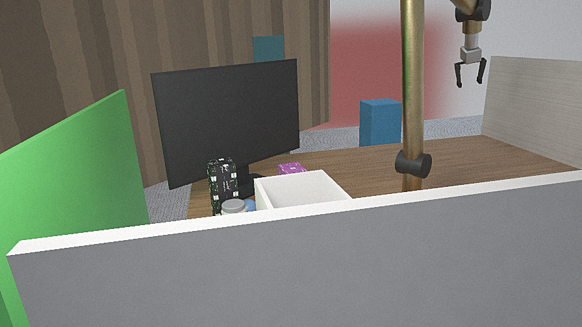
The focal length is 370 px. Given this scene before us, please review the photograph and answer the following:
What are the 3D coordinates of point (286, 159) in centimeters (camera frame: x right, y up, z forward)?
(-1.9, 1.6, 169.5)

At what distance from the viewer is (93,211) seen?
1.054 metres

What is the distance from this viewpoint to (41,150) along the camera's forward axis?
0.796 meters

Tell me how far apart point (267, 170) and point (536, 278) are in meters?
1.258

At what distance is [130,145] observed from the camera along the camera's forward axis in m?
1.557

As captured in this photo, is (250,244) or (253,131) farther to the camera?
(253,131)

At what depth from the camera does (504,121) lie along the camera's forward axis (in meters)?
1.795

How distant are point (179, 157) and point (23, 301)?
0.939 meters

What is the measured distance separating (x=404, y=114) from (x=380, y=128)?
188.2 centimetres

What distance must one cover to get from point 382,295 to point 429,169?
86.3cm

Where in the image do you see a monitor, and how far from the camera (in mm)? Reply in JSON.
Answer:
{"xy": [226, 118], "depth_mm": 1274}

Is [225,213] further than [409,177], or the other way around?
[409,177]

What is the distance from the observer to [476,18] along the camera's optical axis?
1.145 m

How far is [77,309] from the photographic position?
0.274 m

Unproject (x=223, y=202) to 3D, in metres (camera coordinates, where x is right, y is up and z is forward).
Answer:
(-0.186, -0.108, 1.011)

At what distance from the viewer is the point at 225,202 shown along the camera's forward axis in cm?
101.0

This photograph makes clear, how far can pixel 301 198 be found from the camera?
106.4 cm

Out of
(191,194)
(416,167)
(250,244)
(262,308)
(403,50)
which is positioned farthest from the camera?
(191,194)
